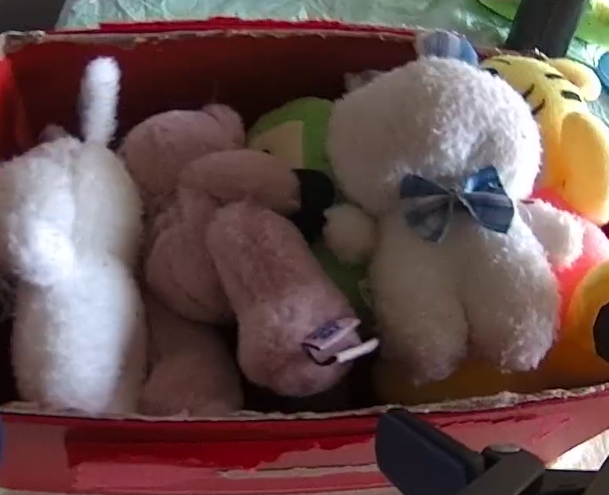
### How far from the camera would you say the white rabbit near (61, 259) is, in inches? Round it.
7 in.

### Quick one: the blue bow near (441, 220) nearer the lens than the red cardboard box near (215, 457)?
No.

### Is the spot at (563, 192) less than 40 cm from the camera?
Yes.

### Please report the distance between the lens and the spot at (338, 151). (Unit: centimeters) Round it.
22 cm.

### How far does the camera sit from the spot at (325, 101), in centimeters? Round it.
28 cm.

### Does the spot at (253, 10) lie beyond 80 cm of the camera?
No.

